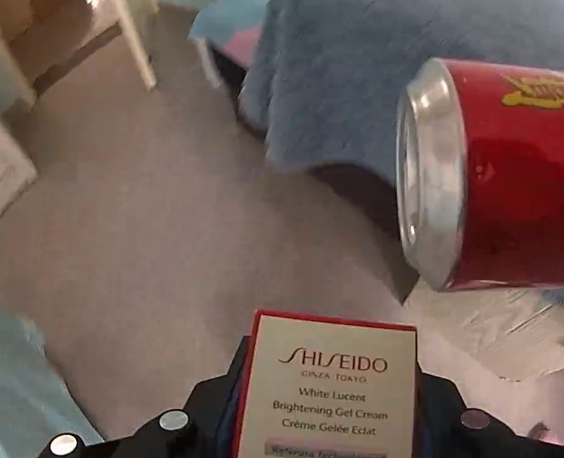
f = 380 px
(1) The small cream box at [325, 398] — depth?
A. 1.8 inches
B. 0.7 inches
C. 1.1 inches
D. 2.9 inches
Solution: D
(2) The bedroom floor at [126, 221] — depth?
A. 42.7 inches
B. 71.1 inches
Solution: A
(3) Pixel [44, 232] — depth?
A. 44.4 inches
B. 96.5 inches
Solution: A
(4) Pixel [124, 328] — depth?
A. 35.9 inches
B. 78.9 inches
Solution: A
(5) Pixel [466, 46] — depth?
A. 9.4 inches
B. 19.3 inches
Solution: A
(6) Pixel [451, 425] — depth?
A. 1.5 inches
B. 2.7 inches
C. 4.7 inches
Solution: B
